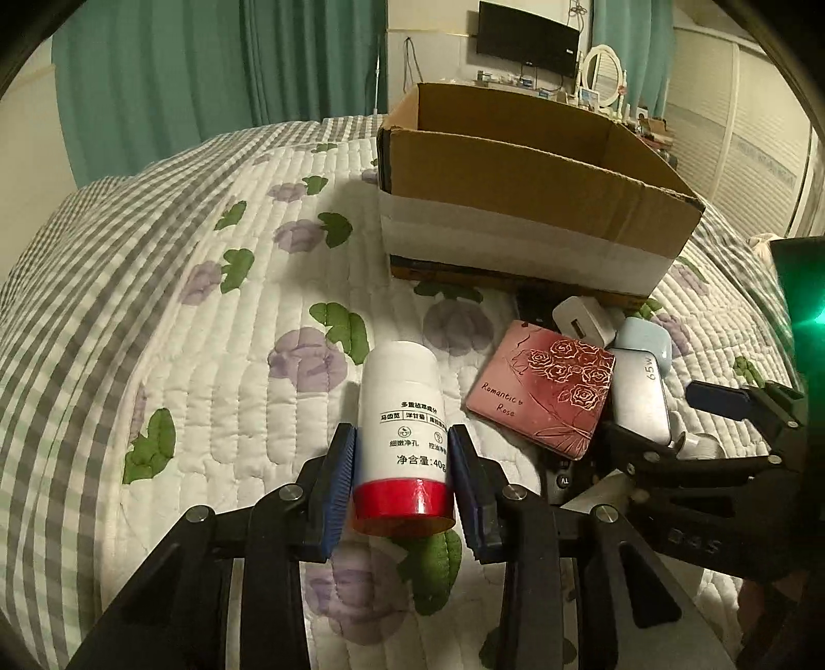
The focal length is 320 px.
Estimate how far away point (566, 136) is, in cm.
24.2
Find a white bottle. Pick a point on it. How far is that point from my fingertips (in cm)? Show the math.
Where the fingertips would meet: pixel (400, 434), depth: about 13.1 cm
White bottle: pixel (399, 412), depth: about 10.9 cm
Forward = object depth - fingertip depth = 10.9 - 13.1 = -2.2 cm
Right of the fingertips: about 0.0 cm
Down from the fingertips: about -1.4 cm
Distance = sqrt(forward^2 + right^2 + down^2) = sqrt((-2.2)^2 + 0.0^2 + (-1.4)^2) = 2.6 cm
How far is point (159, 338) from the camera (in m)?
0.154
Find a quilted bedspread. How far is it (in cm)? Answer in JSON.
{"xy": [216, 320], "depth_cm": 17.0}
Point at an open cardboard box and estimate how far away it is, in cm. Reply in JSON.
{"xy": [521, 205], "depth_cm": 15.1}
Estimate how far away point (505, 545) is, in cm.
6.3
